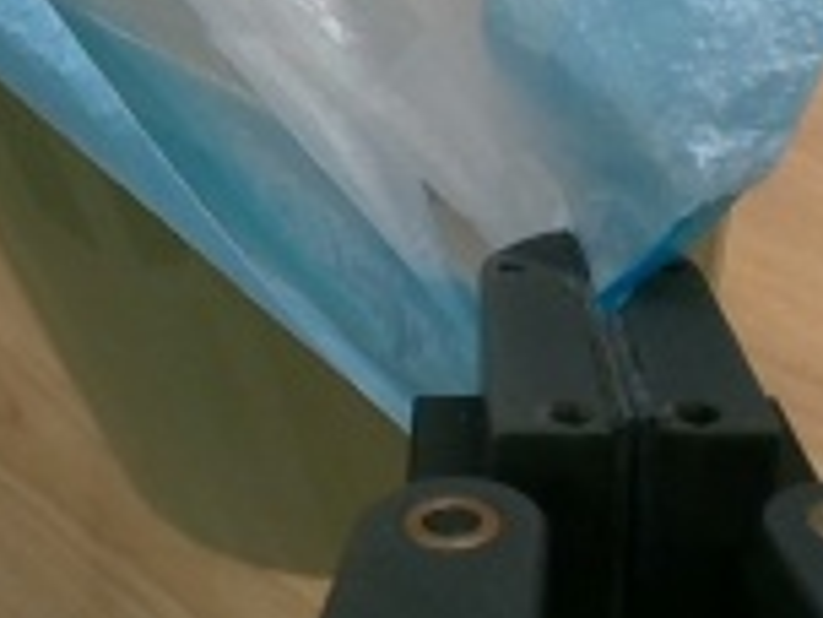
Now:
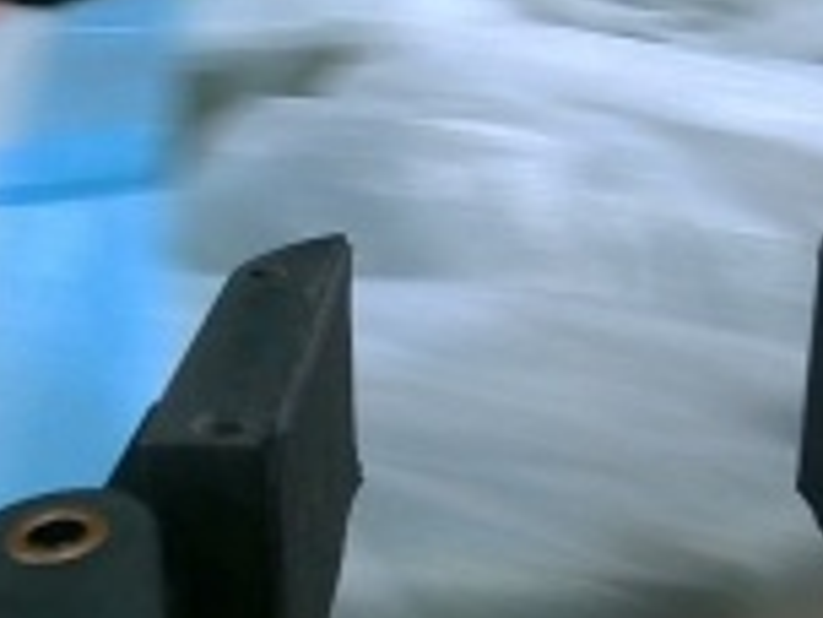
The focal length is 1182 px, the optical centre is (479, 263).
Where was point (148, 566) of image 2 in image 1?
on the gripper
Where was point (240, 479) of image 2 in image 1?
on the gripper
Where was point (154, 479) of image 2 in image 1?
on the gripper
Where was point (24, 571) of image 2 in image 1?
on the gripper
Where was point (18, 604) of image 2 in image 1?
on the gripper
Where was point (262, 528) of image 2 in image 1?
on the gripper
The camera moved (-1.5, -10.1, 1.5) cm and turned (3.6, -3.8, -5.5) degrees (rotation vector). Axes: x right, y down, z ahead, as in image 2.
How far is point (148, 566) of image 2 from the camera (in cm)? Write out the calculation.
Match in image 1: it moves with the camera, so can't triangulate
Estimated depth ≈ 6.4 cm
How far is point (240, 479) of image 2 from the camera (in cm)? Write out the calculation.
Match in image 1: it moves with the camera, so can't triangulate
Estimated depth ≈ 7.1 cm
